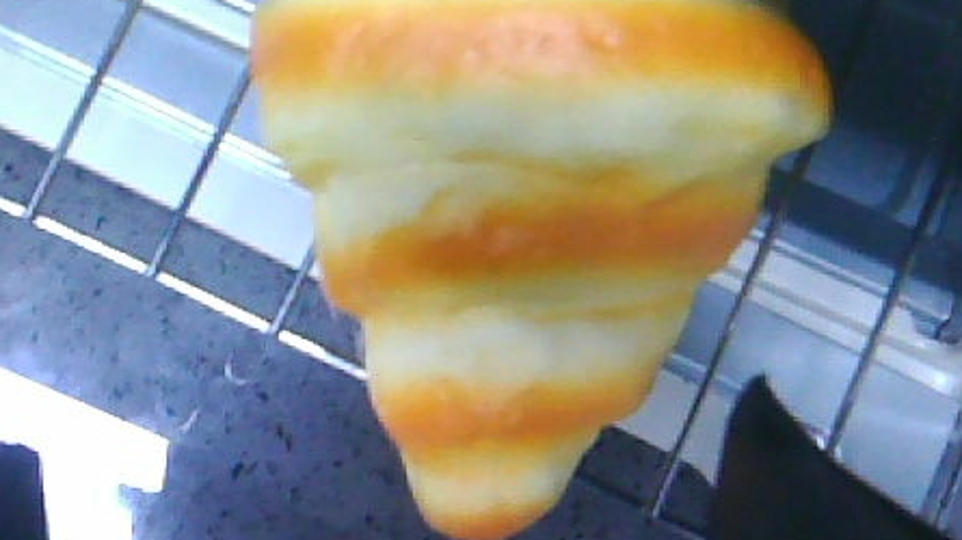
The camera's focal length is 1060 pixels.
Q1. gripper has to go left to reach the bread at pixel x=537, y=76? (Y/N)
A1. N

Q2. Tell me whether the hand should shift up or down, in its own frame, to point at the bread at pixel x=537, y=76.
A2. up

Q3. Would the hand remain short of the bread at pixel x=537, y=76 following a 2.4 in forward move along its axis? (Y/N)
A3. N

